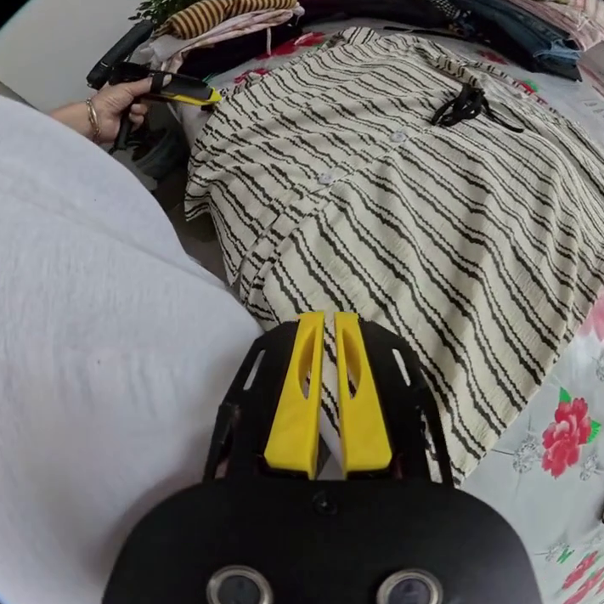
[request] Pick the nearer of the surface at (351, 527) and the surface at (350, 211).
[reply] surface at (351, 527)
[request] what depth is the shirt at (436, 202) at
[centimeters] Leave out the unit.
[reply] 25.8
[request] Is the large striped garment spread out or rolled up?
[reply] It is spread out on the bed.
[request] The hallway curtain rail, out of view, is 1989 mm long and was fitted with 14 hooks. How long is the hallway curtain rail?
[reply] The hallway curtain rail is 1989 mm long.
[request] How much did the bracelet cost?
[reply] Can't tell from the photo.
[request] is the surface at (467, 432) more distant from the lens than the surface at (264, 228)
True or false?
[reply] False.
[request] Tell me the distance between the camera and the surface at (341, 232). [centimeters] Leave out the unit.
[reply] 27.4
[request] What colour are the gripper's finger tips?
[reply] Yellow.
